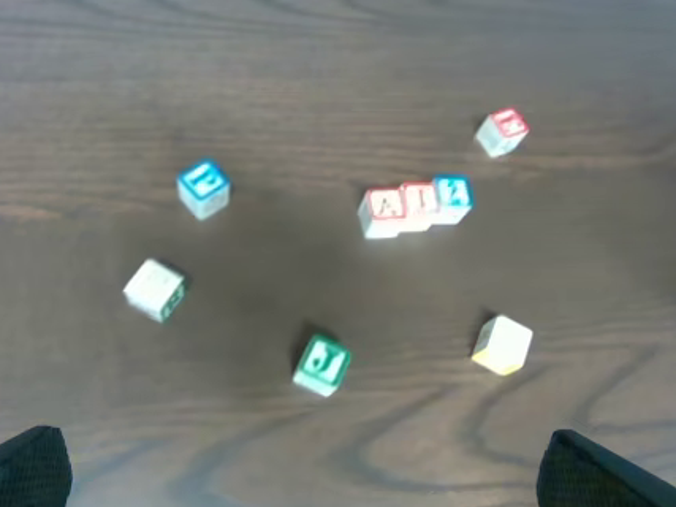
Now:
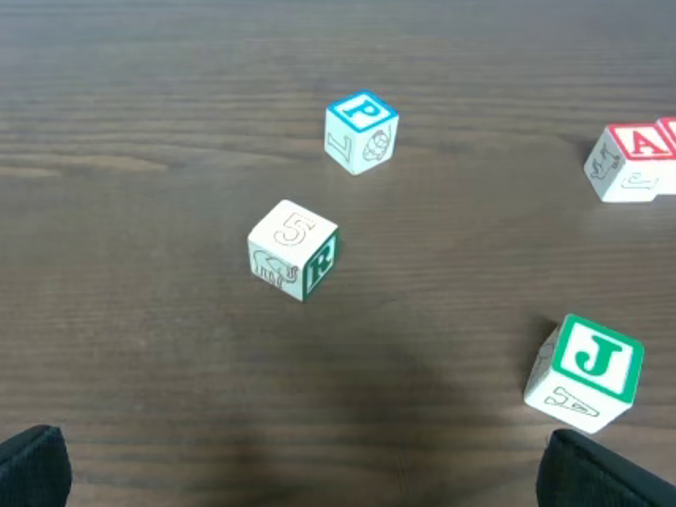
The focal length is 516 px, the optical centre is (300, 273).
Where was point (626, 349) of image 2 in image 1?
[341, 354]
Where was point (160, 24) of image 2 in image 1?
[41, 60]
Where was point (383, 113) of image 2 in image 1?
[219, 181]
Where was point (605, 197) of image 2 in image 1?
[367, 234]
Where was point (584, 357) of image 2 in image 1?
[317, 361]
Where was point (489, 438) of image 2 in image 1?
[271, 403]
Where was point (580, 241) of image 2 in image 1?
[345, 270]
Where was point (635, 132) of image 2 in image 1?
[383, 196]
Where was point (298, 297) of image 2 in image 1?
[159, 321]
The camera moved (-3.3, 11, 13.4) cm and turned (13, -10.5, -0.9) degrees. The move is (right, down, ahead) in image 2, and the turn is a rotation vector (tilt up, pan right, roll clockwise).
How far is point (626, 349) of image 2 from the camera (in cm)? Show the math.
Match in image 1: (341, 354)
Lens distortion: small
Corrected for the turn = (341, 354) rotated by (-13, 10.5, 0.9) degrees = (443, 488)
Shift in x = 443 - 626 = -183 px
Pixels from centre = 443 - 300 = 143 px
Depth = (focal length * move right - pixels from centre * move ahead) / shift = (516 * (-3.3) - 143 * 13.4) / (-183) = (-1702.8 - 1916.2) / (-183) = -3619 / (-183) = 19.8 cm
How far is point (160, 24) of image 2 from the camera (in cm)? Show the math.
Match in image 1: (41, 60)
Lens distortion: small
Corrected for the turn = (41, 60) rotated by (-13, 10.5, 0.9) degrees = (164, 194)
Shift in y = 194 - 24 = 170 px
Pixels from centre = 194 - 273 = -79 px
Depth = (focal length * move down - pixels from centre * move ahead) / shift = (516 * 11 - (-79) * 13.4) / 170 = (5676 - (-1058.6)) / 170 = 6734.6 / 170 = 39.6 cm
